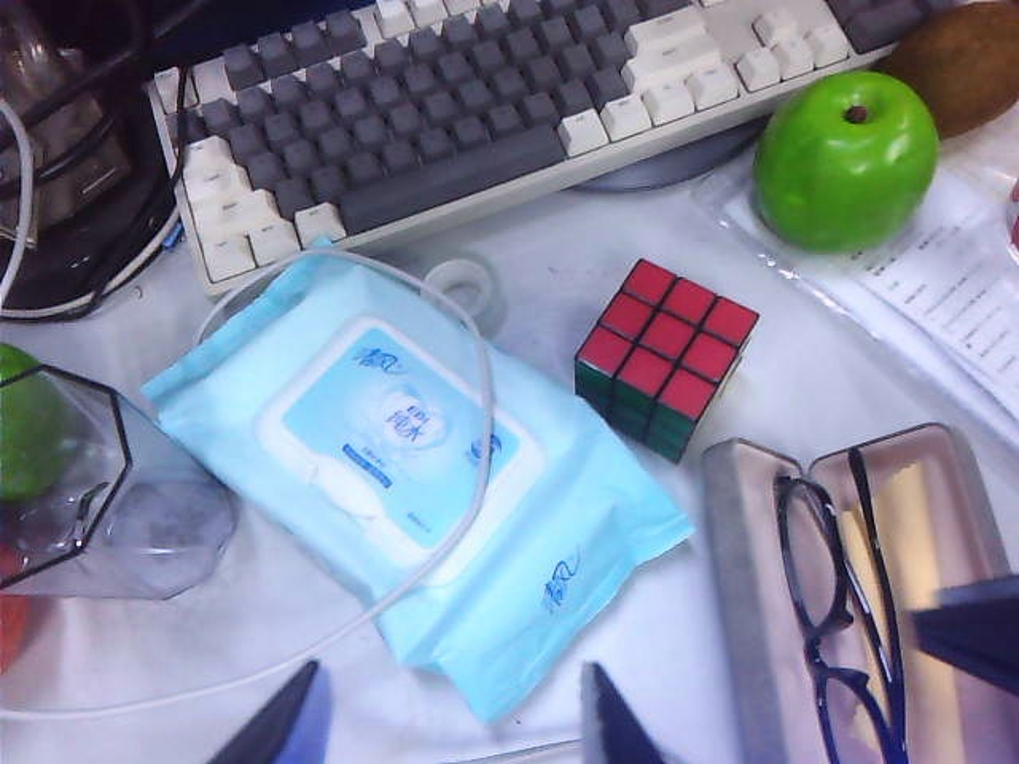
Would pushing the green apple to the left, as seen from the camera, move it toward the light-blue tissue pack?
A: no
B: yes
B: yes
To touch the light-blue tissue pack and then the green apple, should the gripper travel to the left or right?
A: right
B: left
A: right
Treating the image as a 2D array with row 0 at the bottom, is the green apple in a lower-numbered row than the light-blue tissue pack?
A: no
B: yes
A: no
